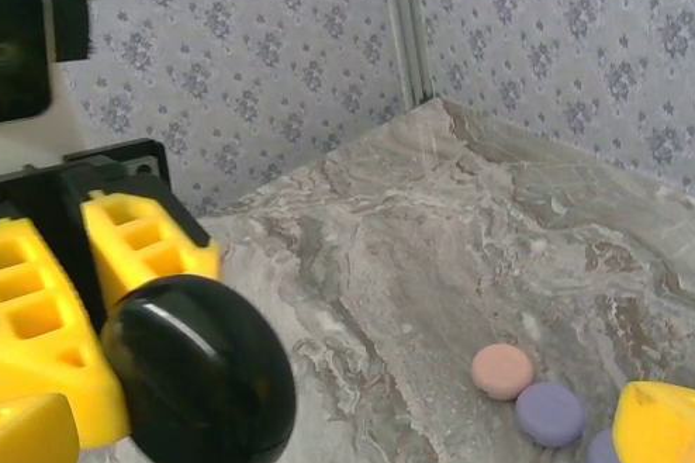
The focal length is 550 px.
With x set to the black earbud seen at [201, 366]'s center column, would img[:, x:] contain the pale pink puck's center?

yes

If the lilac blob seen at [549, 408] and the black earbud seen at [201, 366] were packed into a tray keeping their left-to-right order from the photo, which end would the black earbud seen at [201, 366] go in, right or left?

left

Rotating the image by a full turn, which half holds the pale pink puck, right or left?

right

